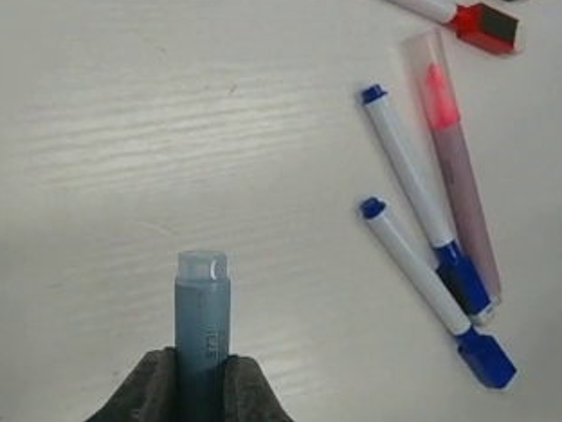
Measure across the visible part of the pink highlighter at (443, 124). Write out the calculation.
Physical span ≈ 10.8 cm
Endpoints: (420, 34), (484, 285)
Span in the image = √((484 - 420)² + (285 - 34)²) = 259 px
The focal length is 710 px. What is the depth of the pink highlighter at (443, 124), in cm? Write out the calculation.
Depth = focal length × physical span / span in the image = 710 × 10.8 / 259 = 29.6 cm
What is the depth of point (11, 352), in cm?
22.4
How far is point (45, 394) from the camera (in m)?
0.23
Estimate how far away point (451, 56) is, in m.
0.30
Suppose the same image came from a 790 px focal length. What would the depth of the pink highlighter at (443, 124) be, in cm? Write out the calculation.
Depth = focal length × physical span / span in the image = 790 × 10.8 / 259 = 32.9 cm
